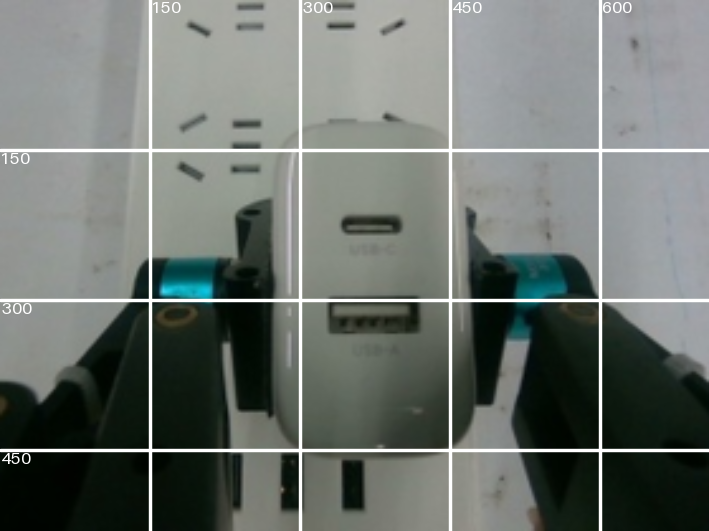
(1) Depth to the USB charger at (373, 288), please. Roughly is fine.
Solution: Approximately 8cm
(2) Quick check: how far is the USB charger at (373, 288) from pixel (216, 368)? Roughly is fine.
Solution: Approximately 3cm
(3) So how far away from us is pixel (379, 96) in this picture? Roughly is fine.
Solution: Approximately 13cm
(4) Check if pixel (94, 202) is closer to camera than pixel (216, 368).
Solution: Nope
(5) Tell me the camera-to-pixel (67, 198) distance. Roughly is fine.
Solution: Approximately 15cm
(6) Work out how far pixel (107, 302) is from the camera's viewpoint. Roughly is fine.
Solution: Approximately 14cm
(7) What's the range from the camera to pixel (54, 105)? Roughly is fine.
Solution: Approximately 15cm
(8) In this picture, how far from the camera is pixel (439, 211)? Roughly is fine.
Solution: Approximately 9cm
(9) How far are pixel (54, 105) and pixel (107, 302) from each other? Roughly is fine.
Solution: Approximately 7cm
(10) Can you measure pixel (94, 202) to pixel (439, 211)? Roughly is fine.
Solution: Approximately 12cm
